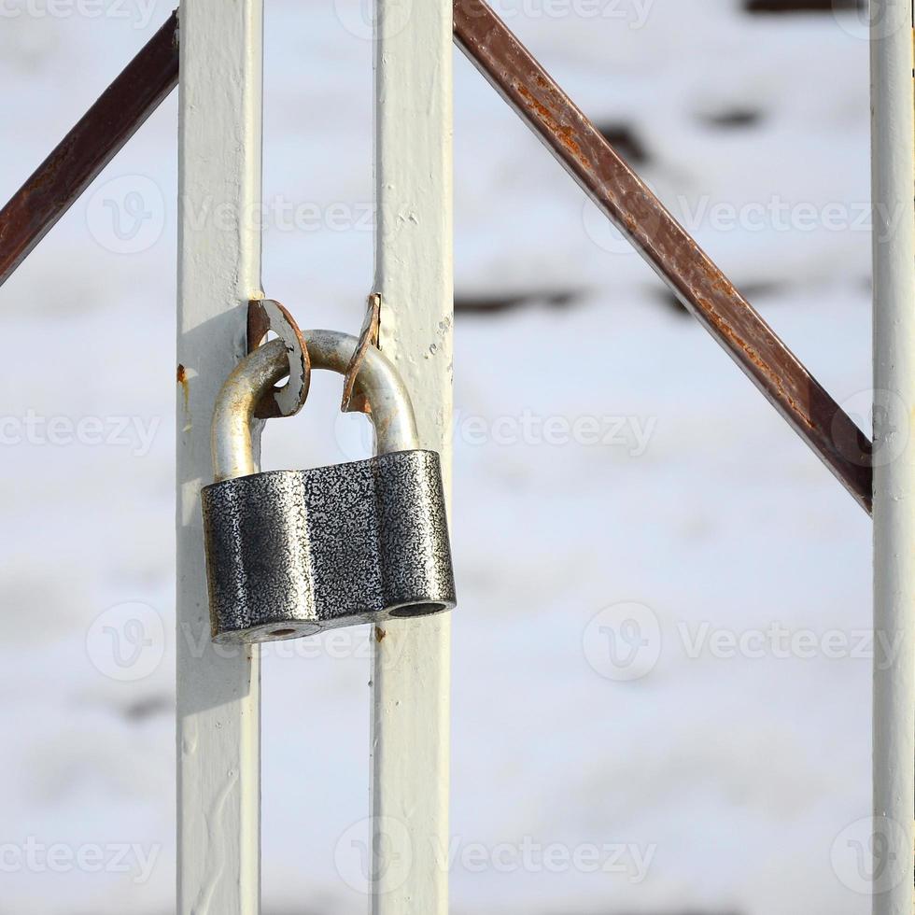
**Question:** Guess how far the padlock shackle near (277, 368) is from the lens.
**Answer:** 56.5 cm.

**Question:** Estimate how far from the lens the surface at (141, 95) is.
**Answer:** 61.5 cm.

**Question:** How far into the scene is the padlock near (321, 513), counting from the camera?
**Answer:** 53.7 cm.

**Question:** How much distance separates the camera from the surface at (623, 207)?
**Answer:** 60.9 cm.

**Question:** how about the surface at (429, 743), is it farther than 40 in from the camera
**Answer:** No.

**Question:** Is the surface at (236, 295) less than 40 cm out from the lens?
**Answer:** No.

